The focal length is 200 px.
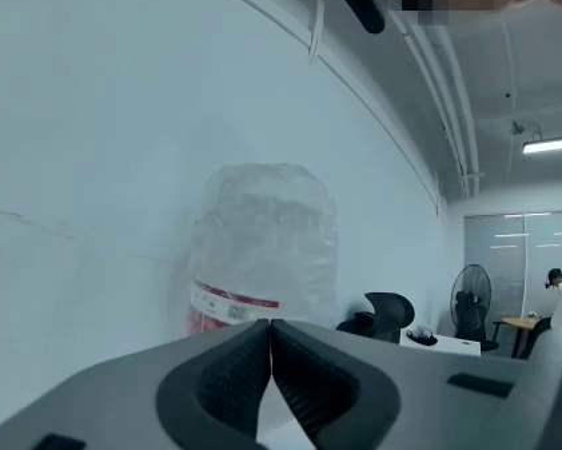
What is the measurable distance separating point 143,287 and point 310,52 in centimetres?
103.0

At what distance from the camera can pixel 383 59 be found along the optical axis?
1273mm

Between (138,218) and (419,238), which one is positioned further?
(419,238)

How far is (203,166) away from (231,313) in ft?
1.047

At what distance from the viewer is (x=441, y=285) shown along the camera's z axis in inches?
100.60

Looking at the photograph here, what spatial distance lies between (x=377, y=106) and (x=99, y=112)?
1.415 metres

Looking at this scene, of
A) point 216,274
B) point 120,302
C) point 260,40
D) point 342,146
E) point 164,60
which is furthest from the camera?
point 342,146

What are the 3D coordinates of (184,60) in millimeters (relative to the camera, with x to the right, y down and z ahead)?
(-232, -409, 381)

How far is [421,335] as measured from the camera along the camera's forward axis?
1240 millimetres

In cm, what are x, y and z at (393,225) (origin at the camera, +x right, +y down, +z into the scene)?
(67.7, 0.1, 114.0)

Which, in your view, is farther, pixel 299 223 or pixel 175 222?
pixel 175 222

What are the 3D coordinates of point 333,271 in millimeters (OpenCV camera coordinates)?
(76, 68, 285)

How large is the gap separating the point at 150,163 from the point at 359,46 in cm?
159.9

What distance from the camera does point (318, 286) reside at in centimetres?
25.8

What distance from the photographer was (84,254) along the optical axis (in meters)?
0.254

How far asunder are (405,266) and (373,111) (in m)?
1.047

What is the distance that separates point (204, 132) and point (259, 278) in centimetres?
36.3

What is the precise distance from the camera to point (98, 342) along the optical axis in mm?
251

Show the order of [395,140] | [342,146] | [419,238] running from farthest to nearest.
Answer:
[419,238]
[395,140]
[342,146]

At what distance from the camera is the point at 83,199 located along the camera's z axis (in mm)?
256

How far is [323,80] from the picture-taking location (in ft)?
2.480

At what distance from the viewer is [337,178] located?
2.466 feet

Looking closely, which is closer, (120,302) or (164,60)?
(120,302)
